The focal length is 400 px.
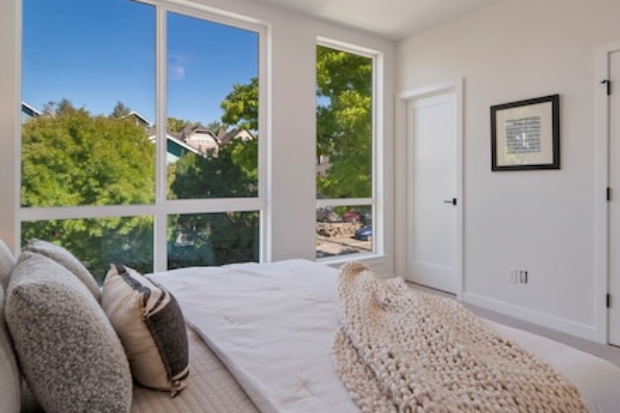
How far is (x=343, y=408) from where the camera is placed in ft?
3.11

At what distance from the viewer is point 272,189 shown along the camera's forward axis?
370 centimetres

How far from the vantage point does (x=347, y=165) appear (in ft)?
14.1

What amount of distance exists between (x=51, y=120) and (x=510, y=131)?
11.6ft

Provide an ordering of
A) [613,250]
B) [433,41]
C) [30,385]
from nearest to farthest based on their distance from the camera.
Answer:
[30,385], [613,250], [433,41]

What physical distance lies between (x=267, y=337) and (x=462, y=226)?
2.87 meters

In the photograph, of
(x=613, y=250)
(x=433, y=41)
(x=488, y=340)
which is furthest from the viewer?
(x=433, y=41)

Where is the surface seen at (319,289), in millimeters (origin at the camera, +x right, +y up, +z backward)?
(50, -382, -1871)

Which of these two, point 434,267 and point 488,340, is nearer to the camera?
point 488,340

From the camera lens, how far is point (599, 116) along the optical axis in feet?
8.84

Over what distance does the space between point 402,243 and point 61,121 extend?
11.0 ft

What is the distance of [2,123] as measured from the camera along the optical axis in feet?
8.86

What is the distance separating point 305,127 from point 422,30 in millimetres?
1640

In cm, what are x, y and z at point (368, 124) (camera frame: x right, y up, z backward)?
(67, 93, -445)

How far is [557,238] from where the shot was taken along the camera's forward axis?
3.00m

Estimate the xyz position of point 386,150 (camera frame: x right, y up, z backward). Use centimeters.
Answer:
(87, 64, -440)

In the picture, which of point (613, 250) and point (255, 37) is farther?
point (255, 37)

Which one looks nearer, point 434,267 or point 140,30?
point 140,30

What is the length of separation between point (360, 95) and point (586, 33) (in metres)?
2.21

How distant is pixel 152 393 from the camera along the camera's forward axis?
1.09m

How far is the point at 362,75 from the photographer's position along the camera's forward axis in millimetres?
4397

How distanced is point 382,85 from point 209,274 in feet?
10.1

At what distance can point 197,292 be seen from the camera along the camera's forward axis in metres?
1.91
